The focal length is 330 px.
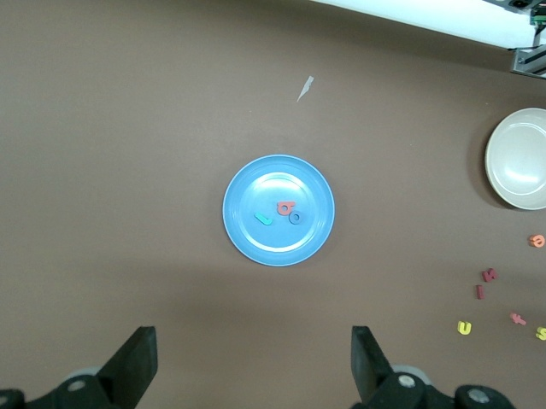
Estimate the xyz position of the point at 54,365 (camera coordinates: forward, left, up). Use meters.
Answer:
(0.571, 0.380, -0.279)

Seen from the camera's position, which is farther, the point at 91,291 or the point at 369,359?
the point at 91,291

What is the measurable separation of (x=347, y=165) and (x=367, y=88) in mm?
151

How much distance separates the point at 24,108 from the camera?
22.10 inches

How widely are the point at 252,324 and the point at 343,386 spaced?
21.5 cm

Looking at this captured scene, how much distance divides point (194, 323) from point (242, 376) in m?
0.135

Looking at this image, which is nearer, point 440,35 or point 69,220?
point 69,220

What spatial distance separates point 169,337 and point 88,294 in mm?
161

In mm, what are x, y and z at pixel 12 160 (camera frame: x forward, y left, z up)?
(560, 441, 74)

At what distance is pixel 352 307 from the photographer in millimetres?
626

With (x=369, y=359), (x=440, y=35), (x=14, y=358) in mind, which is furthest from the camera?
(x=440, y=35)

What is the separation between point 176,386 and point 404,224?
1.705ft

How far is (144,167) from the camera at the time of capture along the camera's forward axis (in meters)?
0.583

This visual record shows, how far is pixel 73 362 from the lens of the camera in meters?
0.574

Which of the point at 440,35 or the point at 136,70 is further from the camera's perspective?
the point at 440,35

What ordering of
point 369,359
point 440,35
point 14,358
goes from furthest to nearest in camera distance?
point 440,35 → point 14,358 → point 369,359

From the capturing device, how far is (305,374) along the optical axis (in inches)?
24.31

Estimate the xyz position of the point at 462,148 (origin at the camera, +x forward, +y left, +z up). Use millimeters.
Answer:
(646, -374, 109)

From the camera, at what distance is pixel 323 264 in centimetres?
61.9

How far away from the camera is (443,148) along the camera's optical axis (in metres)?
0.642

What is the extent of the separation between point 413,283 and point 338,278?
0.152 meters

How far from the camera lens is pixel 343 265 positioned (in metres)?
0.623

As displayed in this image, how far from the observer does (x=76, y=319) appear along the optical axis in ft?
1.883
